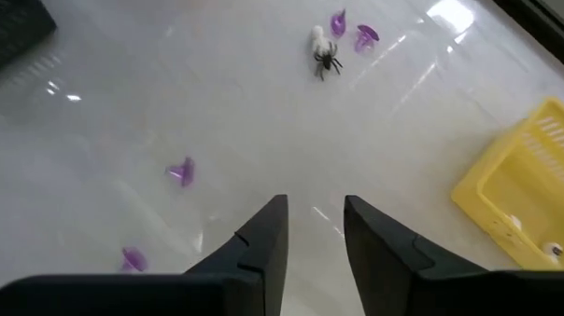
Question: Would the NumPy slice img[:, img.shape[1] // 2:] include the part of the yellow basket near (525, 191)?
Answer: yes

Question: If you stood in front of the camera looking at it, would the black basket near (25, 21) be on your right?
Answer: yes

